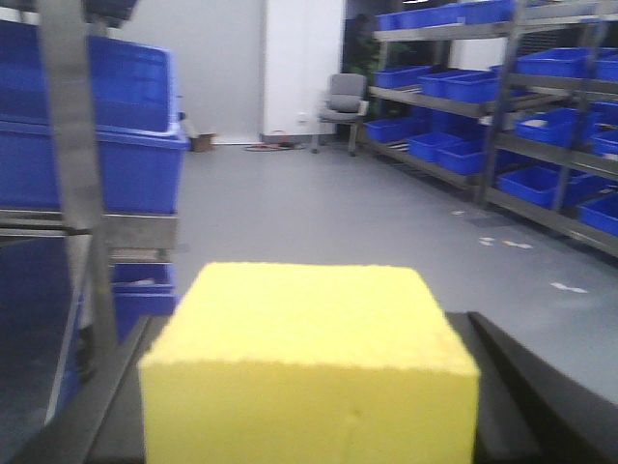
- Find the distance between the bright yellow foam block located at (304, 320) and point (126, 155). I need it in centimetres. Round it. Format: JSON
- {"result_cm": 82}
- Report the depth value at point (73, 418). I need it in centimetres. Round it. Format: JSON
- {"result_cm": 8}
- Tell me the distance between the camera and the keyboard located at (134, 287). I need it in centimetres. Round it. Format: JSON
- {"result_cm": null}
